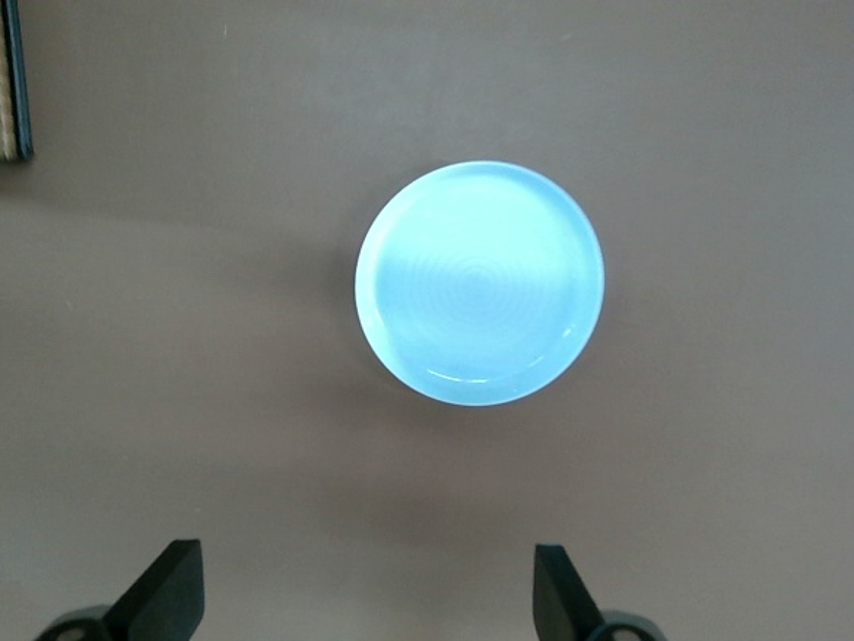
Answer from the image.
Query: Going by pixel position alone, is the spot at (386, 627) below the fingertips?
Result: Yes
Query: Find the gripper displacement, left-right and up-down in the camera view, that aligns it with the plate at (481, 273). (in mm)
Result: 67 mm right / 88 mm up
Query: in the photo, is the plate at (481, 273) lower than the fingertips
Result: No
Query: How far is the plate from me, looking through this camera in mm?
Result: Around 431 mm
